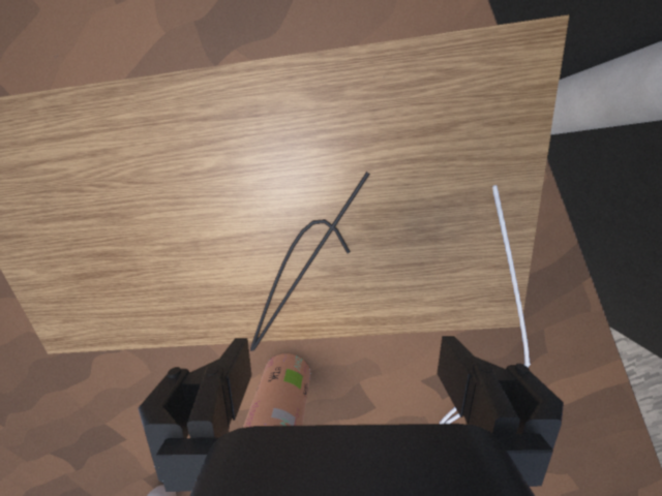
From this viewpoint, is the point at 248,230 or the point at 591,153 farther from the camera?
the point at 591,153

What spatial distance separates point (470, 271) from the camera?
0.830 ft

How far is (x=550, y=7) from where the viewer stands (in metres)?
0.42

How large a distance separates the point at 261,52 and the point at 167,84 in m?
0.08

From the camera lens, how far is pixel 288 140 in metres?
0.22

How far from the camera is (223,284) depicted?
0.27 metres

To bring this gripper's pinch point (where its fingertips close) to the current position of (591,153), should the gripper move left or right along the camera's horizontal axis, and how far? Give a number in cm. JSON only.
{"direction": "right", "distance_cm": 50.4}

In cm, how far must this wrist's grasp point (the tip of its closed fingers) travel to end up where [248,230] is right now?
16.5

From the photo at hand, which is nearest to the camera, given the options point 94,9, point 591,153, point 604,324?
point 94,9

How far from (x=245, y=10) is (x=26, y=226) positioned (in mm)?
300

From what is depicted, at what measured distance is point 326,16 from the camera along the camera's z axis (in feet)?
0.63

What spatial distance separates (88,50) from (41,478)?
0.60 m

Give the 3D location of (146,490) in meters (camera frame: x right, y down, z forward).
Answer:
(-0.284, 0.373, 0.391)

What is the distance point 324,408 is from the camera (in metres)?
0.32

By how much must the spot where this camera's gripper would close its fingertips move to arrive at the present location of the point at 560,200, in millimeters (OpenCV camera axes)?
(198, -97, 98)

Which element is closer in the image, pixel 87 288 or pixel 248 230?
pixel 248 230

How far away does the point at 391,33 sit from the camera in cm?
19.5

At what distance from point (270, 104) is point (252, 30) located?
0.05 meters

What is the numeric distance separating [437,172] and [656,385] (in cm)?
198.7

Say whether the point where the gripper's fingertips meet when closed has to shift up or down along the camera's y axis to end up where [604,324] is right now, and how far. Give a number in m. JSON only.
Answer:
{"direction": "down", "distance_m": 0.025}

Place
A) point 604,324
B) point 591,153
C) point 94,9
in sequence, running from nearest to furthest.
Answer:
point 94,9
point 604,324
point 591,153

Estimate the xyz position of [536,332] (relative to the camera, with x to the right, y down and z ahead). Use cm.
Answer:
(21.9, 9.0, 27.2)

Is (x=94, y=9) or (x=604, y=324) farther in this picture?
(x=604, y=324)

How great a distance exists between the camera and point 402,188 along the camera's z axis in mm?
231

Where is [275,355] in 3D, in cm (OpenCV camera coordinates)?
(-6.3, 12.4, 29.1)

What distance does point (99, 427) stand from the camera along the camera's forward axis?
35.0 cm

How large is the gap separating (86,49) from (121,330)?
27.6cm
